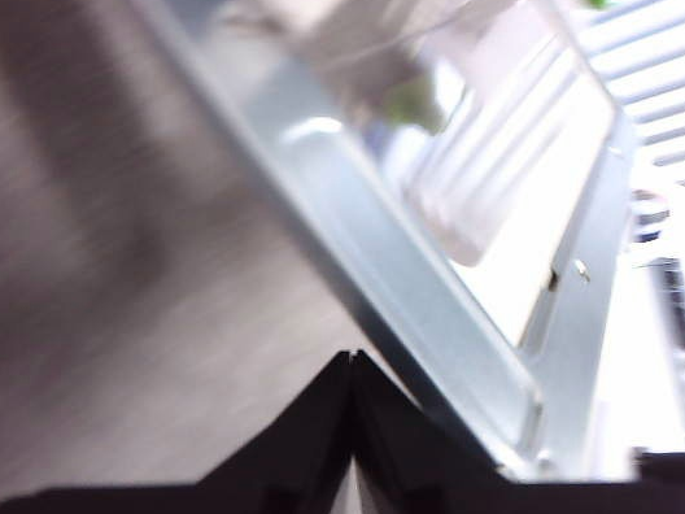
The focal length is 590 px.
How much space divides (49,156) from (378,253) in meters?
0.09

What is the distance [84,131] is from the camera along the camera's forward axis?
155 mm

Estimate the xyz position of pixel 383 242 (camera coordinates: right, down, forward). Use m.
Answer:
(0.008, -0.003, 0.122)

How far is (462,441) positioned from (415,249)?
0.04 metres

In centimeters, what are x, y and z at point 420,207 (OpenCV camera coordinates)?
(2.8, -1.8, 21.0)

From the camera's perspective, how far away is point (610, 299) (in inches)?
8.10

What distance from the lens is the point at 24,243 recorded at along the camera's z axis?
0.14 m

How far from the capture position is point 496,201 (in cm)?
22.9

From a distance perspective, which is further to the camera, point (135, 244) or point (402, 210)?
point (135, 244)

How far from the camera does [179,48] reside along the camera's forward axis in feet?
0.35

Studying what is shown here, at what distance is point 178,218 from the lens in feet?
0.57

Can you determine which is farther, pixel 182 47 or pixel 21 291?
pixel 21 291

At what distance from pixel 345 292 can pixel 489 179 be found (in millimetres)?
148

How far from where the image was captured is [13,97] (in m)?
0.14

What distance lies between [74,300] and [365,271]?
76 millimetres

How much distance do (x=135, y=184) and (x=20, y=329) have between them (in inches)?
1.98

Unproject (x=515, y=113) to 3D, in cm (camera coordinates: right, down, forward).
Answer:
(8.5, -7.0, 28.7)

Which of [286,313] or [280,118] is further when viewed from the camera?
[286,313]

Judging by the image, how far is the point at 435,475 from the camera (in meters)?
0.08

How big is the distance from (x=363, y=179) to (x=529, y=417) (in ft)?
0.22

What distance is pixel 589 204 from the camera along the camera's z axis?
24.4 cm

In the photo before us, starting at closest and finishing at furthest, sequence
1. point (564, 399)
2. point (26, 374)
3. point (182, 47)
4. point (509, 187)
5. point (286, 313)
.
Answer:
point (182, 47) → point (26, 374) → point (564, 399) → point (286, 313) → point (509, 187)

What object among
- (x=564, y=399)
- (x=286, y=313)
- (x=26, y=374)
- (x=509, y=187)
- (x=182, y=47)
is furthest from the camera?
(x=509, y=187)
